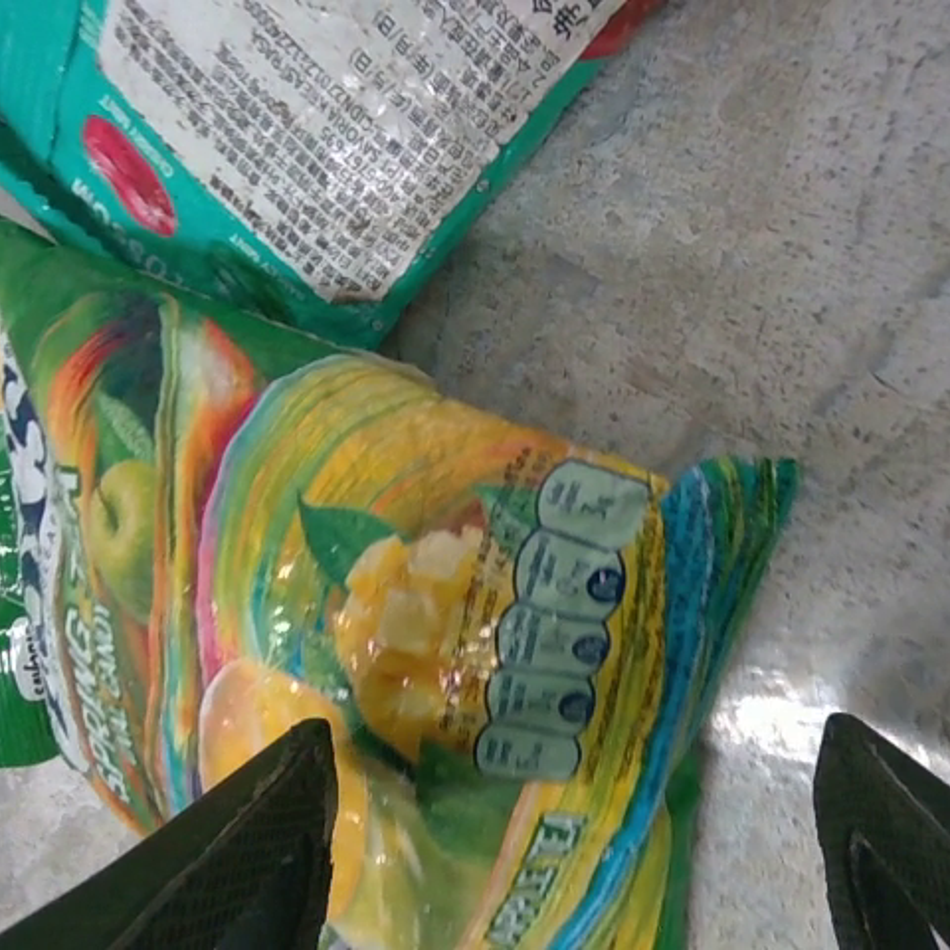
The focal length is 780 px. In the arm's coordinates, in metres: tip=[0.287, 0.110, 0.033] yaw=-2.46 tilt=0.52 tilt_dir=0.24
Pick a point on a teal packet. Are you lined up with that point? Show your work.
Teal packet: at (299, 139)
Going straight down, the gripper lands at: (578, 759)
Gap right in the picture ≈ -0.038 m
Gap up in the picture ≈ 0.075 m
Picture right, in the arm's axes = (cos(yaw), sin(yaw)) = (cos(-2.46), sin(-2.46)) = (-0.777, -0.630)
Picture up, in the arm's axes = (-sin(yaw), cos(yaw)) = (0.630, -0.777)
Move = gap right × picture right + gap up × picture up = -0.038 × (-0.777, -0.630) + 0.075 × (0.630, -0.777) = (0.077, -0.034) m
Goal = tip + move = (0.287, 0.110) + (0.077, -0.034) = (0.364, 0.076) m
Length of the move = √(0.077² + (-0.034)²) = 0.084 m
Lined up (within 0.02 m)? 0.084 ≥ 0.02, so no
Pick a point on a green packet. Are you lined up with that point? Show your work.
Green packet: at (398, 656)
Going straight down, the gripper lands at: (578, 759)
Gap right in the picture ≈ -0.015 m
Gap up in the picture ≈ 0.018 m
Picture right, in the arm's axes = (cos(yaw), sin(yaw)) = (cos(-2.46), sin(-2.46)) = (-0.777, -0.630)
Picture up, in the arm's axes = (-sin(yaw), cos(yaw)) = (0.630, -0.777)
Move = gap right × picture right + gap up × picture up = -0.015 × (-0.777, -0.630) + 0.018 × (0.630, -0.777) = (0.023, -0.005) m
Goal = tip + move = (0.287, 0.110) + (0.023, -0.005) = (0.310, 0.105) m
Length of the move = √(0.023² + (-0.005)²) = 0.024 m
Lined up (within 0.02 m)? 0.024 ≥ 0.02, so no
